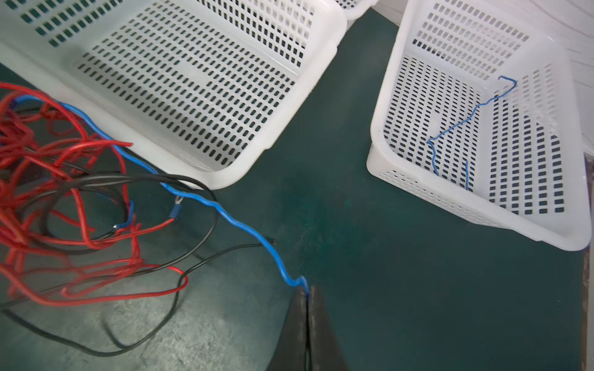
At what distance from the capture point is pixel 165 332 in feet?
0.714

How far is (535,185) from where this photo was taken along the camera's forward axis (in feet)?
0.918

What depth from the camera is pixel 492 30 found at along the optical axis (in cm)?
35.8

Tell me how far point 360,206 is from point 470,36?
14.13 inches

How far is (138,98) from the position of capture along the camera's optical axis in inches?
11.07

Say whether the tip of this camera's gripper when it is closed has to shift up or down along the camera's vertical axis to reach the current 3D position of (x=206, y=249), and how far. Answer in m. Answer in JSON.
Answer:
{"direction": "down", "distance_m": 0.028}

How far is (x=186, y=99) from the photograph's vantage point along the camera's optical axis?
293mm

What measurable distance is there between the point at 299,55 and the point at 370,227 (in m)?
0.260

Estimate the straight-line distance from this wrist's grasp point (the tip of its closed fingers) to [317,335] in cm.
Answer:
2.9

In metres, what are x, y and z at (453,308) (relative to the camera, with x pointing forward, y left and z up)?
(0.279, -0.195, -0.163)

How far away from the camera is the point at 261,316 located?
0.780 feet

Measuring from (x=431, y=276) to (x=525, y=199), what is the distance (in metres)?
0.160

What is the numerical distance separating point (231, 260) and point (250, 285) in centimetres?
3.5

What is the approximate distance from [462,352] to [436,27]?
485 mm

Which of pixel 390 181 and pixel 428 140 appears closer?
pixel 390 181

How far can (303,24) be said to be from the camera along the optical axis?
28.1 cm

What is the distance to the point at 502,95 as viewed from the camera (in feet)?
1.248

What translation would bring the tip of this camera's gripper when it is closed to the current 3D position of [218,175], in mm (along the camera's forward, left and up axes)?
(79, 73, 54)

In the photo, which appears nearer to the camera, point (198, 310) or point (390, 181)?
point (198, 310)

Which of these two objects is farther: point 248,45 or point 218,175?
point 248,45

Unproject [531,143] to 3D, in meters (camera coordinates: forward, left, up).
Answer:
(0.308, -0.333, 0.049)

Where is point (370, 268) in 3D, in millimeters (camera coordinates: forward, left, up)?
(277, -83, -111)

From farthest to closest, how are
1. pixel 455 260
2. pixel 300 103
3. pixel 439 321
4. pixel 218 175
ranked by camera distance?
1. pixel 455 260
2. pixel 439 321
3. pixel 300 103
4. pixel 218 175

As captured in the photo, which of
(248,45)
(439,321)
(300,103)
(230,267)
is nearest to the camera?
(300,103)

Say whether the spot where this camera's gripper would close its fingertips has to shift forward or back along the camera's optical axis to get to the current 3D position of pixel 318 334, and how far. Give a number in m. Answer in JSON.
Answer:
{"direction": "back", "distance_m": 0.028}

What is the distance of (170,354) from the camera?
0.213 metres

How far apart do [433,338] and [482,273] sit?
119 mm
